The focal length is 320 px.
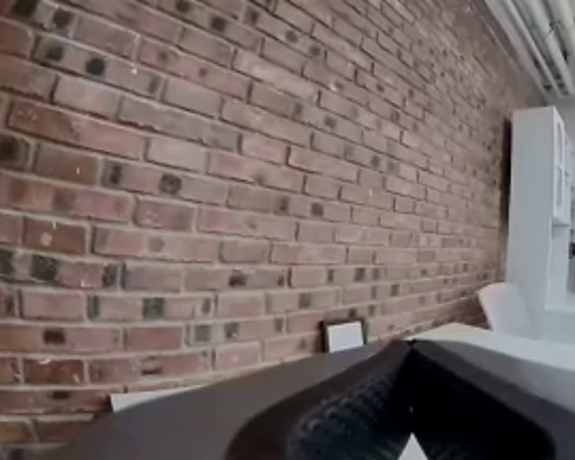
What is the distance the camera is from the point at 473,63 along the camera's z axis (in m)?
1.31

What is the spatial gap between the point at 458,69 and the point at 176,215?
1316 mm

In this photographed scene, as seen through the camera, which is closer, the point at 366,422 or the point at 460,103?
the point at 366,422

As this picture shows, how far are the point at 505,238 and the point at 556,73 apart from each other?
5.266 ft

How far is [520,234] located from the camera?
1.46 m

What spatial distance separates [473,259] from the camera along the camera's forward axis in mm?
1406

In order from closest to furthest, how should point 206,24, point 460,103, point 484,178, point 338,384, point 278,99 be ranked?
point 338,384
point 206,24
point 278,99
point 460,103
point 484,178

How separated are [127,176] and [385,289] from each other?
0.80m

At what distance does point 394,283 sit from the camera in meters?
1.05

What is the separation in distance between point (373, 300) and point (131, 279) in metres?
0.68

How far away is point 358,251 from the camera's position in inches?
37.28

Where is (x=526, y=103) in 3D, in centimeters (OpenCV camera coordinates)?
(174.4, -95.7, 184.7)

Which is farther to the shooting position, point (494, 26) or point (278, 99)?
point (494, 26)

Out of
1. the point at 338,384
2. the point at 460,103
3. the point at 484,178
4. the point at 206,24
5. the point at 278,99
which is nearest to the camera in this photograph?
the point at 338,384

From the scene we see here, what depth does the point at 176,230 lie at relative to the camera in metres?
0.67

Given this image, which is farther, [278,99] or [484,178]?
[484,178]

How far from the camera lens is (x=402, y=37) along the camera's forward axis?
0.98 metres

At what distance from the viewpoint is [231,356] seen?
0.75 m

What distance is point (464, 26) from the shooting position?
124.0 centimetres

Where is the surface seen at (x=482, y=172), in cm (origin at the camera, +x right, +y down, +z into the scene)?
(96.6, -28.6, 141.1)

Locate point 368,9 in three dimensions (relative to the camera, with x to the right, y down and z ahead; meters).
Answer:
(0.214, -0.707, 0.883)

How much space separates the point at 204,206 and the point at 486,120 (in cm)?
149.6

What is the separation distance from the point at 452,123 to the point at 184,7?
1.10m
